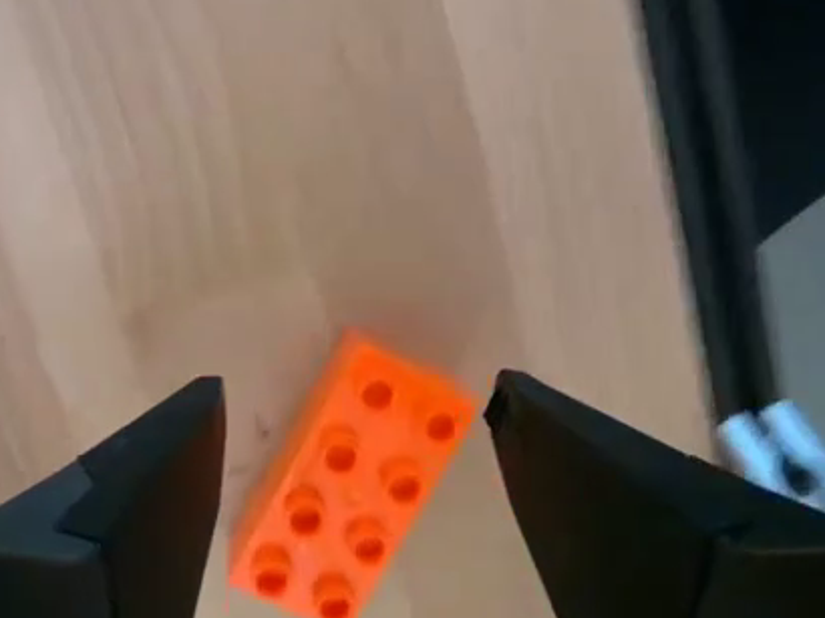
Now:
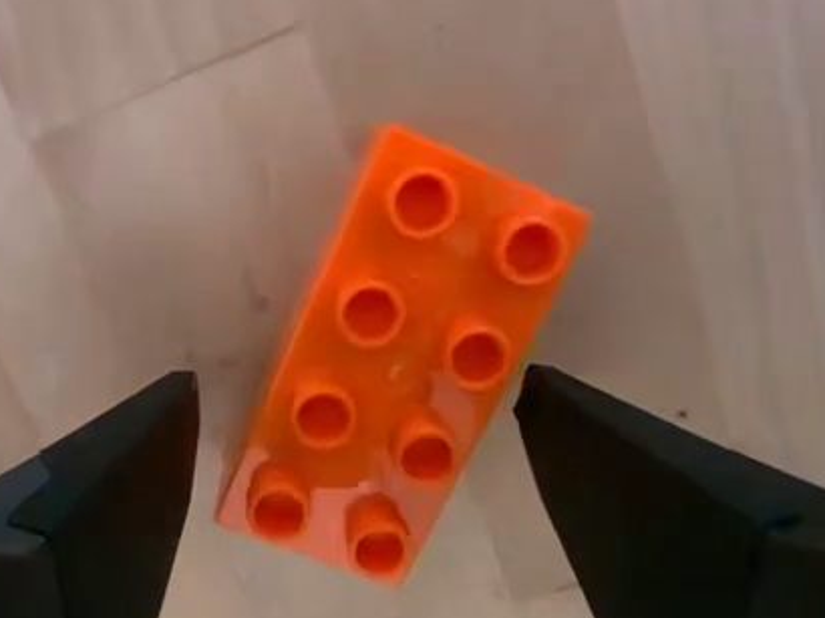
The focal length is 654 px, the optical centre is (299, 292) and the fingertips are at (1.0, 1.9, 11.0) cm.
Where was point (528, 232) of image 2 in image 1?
[439, 417]
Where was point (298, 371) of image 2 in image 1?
[293, 489]
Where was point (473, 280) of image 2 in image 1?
[406, 443]
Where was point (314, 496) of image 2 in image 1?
[296, 570]
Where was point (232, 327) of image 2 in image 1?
[243, 446]
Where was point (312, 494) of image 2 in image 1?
[299, 569]
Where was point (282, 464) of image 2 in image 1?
[276, 548]
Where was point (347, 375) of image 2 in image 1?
[323, 496]
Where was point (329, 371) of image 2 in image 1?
[312, 492]
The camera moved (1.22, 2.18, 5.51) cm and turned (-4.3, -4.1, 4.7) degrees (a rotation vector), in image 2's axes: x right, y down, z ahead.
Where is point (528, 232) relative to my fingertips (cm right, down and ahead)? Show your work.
Match in image 1: (439, 417)
Lens distortion: small
Without the rotation = (439, 417) rotated by (4.3, 4.1, -4.7) degrees = (495, 355)
Disparity in y = 355 − 232 = 123 px
Pixels from centre = 355 − 292 = 63 px
Depth = (focal length × move down − pixels from centre × move ahead) / disparity = (654 × 2.18 − 63 × 5.51) / 123 = (1425.72 − 347.13) / 123 = 1078.59 / 123 = 8.8 cm
Right of the camera = (x − centre x) × depth / focal length = (528 − 299) × 8.8 / 654 = 3.1 cm
Down from the camera = (y − centre y) × depth / focal length = (232 − 292) × 8.8 / 654 = -0.8 cm
From the fingertips = (right, down, depth) − fingertips = (3.1, -0.8, 8.8) − (1.0, 1.9, 11.0) = (2.1, -2.7, -2.2) cm
Would the fingertips close on that exact spot? no
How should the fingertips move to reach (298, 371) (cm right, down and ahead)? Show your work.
Match in image 1: (293, 489)
Lens distortion: small
Without the rotation = (293, 489) rotated by (4.3, 4.1, -4.7) degrees = (353, 435)
Disparity in y = 435 − 371 = 64 px
Pixels from centre = 435 − 292 = 143 px
Depth = (focal length × move down − pixels from centre × move ahead) / disparity = (654 × 2.18 − 143 × 5.51) / 64 = (1425.72 − 787.93) / 64 = 637.79 / 64 = 10.0 cm
Right of the camera = (x − centre x) × depth / focal length = (298 − 299) × 10.0 / 654 = 0.0 cm
Down from the camera = (y − centre y) × depth / focal length = (371 − 292) × 10.0 / 654 = 1.2 cm
From the fingertips = (right, down, depth) − fingertips = (0.0, 1.2, 10.0) − (1.0, 1.9, 11.0) = (-1.0, -0.7, -1.0) cm
Would the fingertips close on that exact spot? yes
